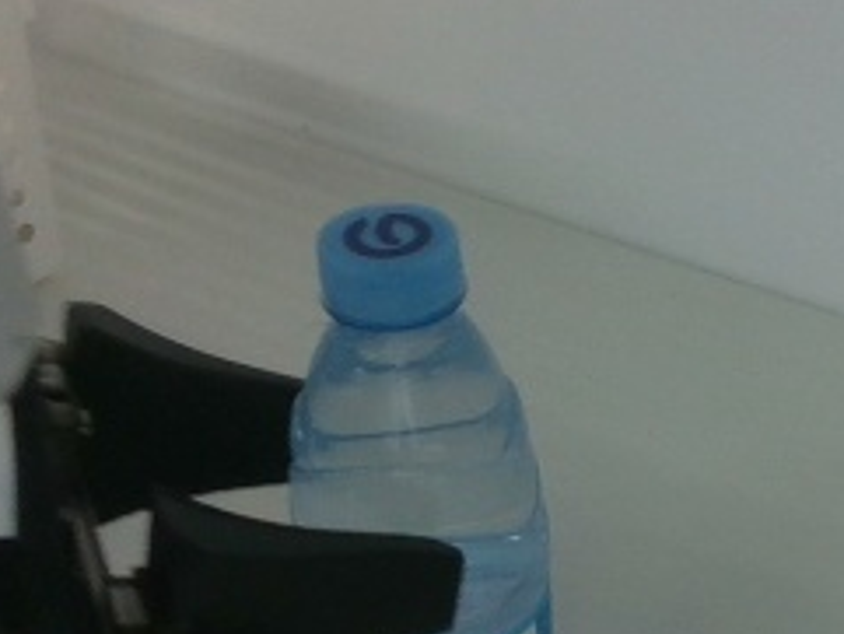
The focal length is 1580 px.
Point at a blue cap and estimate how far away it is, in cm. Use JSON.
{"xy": [393, 285], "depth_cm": 33.7}
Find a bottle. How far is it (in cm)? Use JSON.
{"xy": [411, 439], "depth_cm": 35.9}
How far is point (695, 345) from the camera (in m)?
0.61
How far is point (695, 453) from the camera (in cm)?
56.1
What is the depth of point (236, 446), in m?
0.40
